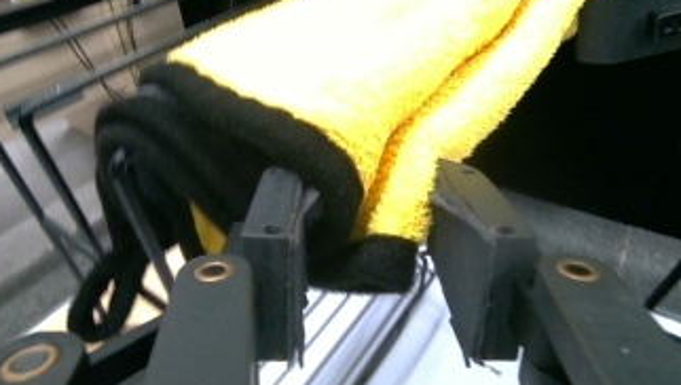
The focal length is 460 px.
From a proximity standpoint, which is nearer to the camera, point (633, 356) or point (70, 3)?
point (633, 356)

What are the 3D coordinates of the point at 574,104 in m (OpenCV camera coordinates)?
(0.523, -0.198, 1.039)

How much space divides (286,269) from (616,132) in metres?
1.148

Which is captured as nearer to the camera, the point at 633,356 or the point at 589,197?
the point at 633,356

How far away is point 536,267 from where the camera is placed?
0.231 ft

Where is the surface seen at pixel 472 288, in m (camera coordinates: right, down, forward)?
(0.022, 0.016, 0.079)

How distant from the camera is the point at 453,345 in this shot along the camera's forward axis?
14.42 inches

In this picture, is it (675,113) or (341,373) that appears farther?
(675,113)

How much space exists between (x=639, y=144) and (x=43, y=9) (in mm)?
1272

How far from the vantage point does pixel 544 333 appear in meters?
0.067

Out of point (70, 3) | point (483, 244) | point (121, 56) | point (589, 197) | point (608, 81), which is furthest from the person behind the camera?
point (121, 56)

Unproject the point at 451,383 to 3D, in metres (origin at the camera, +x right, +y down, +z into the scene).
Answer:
(0.080, 0.139, 0.343)

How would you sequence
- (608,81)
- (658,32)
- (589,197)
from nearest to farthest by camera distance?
1. (658,32)
2. (608,81)
3. (589,197)

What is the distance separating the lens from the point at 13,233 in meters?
1.378

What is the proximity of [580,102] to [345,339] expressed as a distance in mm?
898

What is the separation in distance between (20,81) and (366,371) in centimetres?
126.1

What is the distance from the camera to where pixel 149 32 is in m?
1.398

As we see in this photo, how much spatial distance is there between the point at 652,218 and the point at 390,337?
1.023m

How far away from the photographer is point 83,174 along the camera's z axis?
1608 millimetres

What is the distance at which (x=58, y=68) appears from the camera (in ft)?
4.026

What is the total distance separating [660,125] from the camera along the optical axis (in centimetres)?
97.4

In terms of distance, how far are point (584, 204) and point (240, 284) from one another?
4.219ft

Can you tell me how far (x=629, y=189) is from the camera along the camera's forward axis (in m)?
1.097
